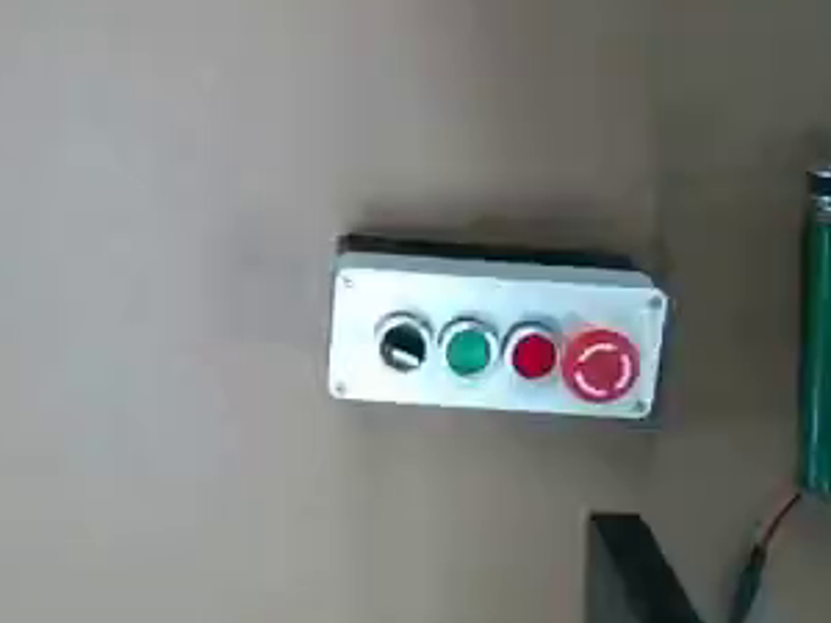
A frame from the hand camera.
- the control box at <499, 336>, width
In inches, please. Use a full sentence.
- To grasp the control box at <499, 336>, the gripper must open about 3.2 in.
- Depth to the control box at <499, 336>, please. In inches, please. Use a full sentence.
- Looking through the camera, the control box at <499, 336> is about 21.6 in away.
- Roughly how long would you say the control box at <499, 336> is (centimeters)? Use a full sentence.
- The estimated length of the control box at <499, 336> is 17.1 cm.
